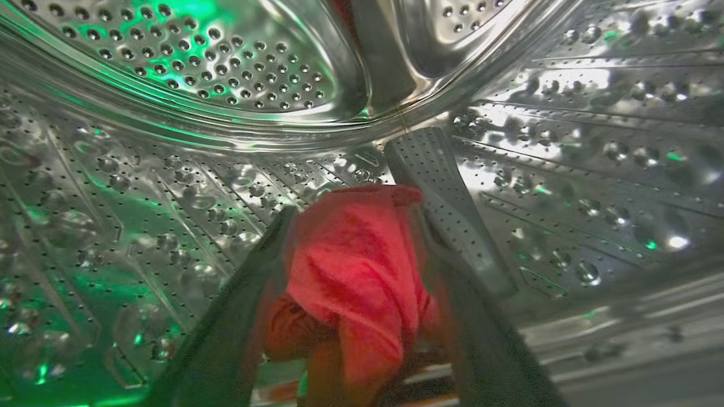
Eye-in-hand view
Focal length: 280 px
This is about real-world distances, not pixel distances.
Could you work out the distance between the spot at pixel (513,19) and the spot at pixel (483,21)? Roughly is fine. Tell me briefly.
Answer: Approximately 3 centimeters.
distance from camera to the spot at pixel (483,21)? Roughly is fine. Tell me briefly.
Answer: Approximately 28 centimeters.
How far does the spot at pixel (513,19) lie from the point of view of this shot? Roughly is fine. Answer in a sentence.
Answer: It's about 26 centimeters away.
